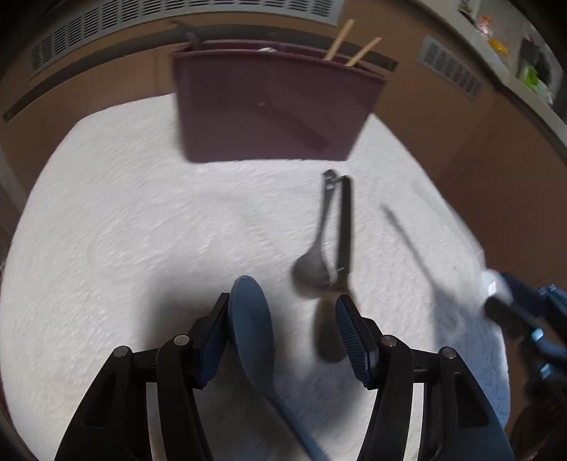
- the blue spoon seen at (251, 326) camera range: 99 millimeters
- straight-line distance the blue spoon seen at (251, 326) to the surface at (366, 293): 87 millimeters
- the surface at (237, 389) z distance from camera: 98 millimeters
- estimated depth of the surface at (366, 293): 144 millimeters
